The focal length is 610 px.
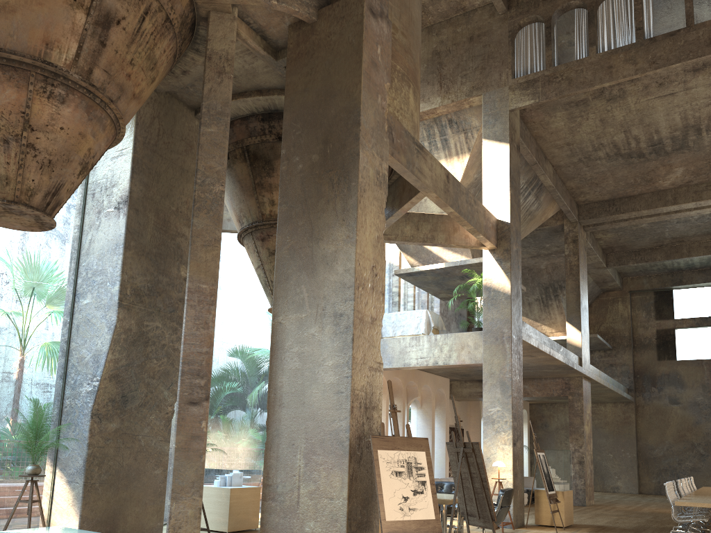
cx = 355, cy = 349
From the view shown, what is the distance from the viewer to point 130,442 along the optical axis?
8.37 metres

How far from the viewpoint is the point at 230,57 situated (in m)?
7.00

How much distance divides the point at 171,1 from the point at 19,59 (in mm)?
1784

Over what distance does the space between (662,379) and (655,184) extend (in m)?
11.0

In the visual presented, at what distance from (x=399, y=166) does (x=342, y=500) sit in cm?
550

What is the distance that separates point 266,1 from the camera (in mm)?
6873

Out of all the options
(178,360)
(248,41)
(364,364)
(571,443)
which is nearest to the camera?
(364,364)

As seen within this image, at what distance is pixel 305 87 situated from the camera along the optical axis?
279 inches

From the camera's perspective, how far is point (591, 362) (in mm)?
27283

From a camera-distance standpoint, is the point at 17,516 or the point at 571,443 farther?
the point at 17,516

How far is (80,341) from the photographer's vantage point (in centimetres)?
827

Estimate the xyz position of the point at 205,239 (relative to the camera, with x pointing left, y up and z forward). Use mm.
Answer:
(1620, 1183, 6608)

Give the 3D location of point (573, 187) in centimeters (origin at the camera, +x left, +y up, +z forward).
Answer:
(-650, 482, 1822)

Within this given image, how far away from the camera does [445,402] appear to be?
1987cm

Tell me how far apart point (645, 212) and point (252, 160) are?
13868mm

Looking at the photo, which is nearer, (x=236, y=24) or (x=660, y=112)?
(x=236, y=24)

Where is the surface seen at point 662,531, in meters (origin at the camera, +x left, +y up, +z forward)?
(-6.09, -3.64, 12.12)

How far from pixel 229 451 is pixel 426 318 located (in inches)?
1496

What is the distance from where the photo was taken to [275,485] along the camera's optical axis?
6.39 m

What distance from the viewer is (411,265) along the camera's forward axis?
664 inches

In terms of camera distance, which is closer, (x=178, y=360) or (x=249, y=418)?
(x=178, y=360)

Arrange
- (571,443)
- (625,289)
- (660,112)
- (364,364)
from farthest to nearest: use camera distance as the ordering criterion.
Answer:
(625,289) → (571,443) → (660,112) → (364,364)

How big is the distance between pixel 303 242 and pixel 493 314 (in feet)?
22.6
